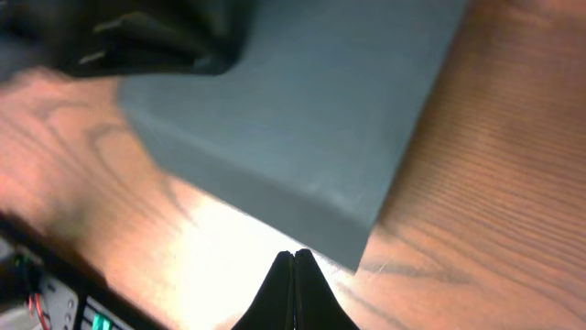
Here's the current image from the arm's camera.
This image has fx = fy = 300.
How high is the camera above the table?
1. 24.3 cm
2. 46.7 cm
1

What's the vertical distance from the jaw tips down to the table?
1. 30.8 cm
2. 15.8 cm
2

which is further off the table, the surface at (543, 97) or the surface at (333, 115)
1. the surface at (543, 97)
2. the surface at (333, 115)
2

